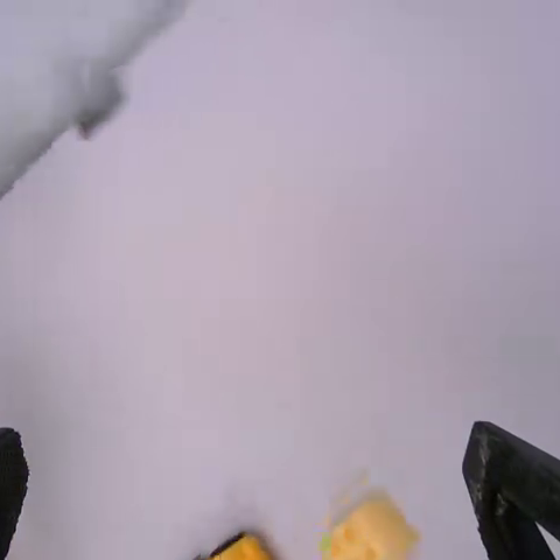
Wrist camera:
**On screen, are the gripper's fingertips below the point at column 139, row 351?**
Yes.

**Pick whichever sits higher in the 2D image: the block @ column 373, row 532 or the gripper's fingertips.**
The gripper's fingertips.

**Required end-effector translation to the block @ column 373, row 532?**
8.0cm to the right; 18.1cm down; 11.1cm forward.

